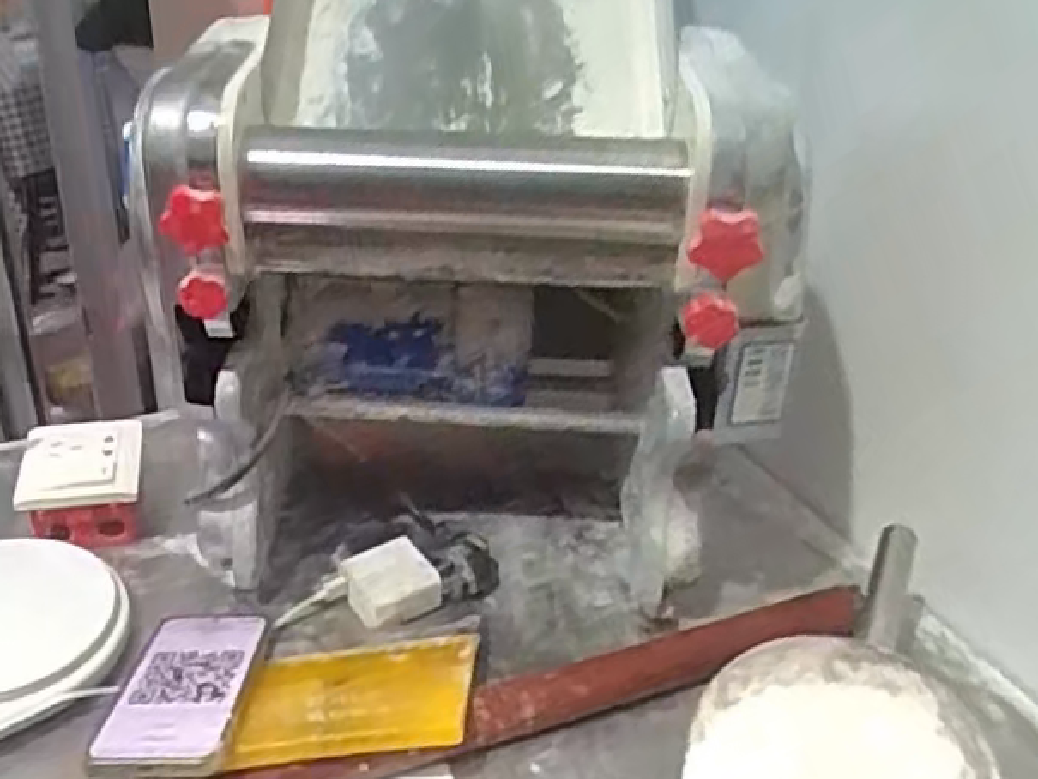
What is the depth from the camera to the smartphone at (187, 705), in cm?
63.4
